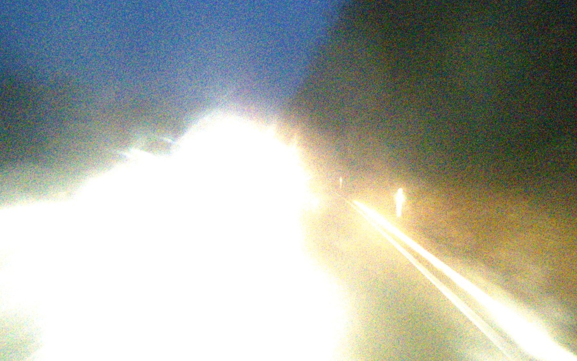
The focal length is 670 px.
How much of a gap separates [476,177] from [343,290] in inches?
711

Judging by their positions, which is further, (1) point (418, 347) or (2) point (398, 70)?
(2) point (398, 70)

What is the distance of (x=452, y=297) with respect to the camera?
836 cm

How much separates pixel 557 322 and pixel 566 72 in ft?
39.1

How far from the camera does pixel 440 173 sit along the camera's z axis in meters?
31.4

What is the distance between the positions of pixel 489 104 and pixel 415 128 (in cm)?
1102

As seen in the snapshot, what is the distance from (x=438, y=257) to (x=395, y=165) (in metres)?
34.7

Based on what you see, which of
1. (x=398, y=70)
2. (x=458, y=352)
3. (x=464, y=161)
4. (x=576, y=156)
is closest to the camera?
(x=458, y=352)

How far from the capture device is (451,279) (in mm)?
9064

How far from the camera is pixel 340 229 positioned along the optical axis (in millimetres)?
18005

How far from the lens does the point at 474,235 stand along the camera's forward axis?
1486 centimetres

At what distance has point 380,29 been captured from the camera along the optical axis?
38.8 meters

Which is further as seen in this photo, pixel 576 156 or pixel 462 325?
pixel 576 156

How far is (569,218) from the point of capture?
11.2 metres

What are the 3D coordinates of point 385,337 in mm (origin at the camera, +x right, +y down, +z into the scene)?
(937, 1441, 6428)

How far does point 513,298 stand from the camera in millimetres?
7494

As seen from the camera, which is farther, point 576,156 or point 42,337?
point 576,156

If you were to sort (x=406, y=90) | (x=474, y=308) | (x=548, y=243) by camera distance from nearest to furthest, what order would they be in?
(x=474, y=308)
(x=548, y=243)
(x=406, y=90)

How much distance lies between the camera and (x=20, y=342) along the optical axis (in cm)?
632

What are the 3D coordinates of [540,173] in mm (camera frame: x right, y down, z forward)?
(6678, -185, 17330)

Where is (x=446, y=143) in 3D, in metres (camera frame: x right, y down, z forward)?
(7.61, -1.69, 31.70)

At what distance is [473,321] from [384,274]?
3.22 meters

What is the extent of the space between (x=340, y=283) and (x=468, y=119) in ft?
70.5
